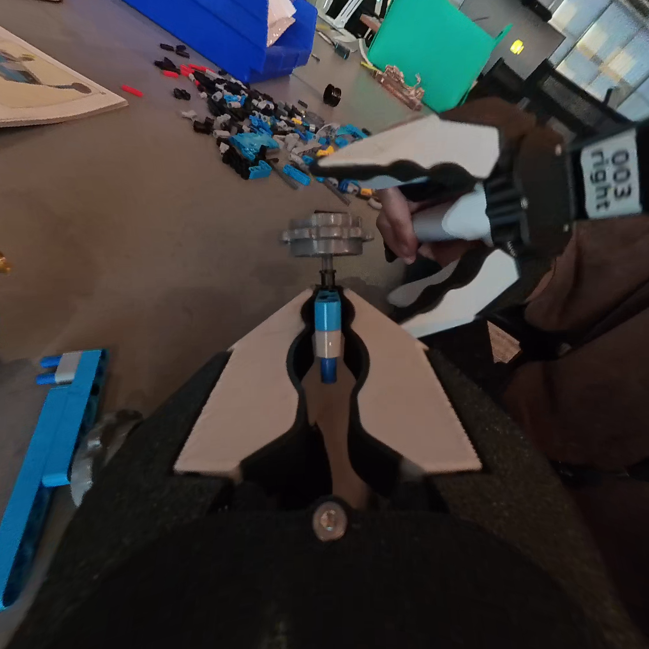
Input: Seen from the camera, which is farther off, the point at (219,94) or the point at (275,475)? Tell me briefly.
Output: It's the point at (219,94).
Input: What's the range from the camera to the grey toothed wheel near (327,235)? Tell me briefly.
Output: Approximately 11.6 cm.
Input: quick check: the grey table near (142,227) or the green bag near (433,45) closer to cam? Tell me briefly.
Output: Looks like the grey table.
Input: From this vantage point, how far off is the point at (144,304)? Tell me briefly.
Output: I'd say 18.3 cm.
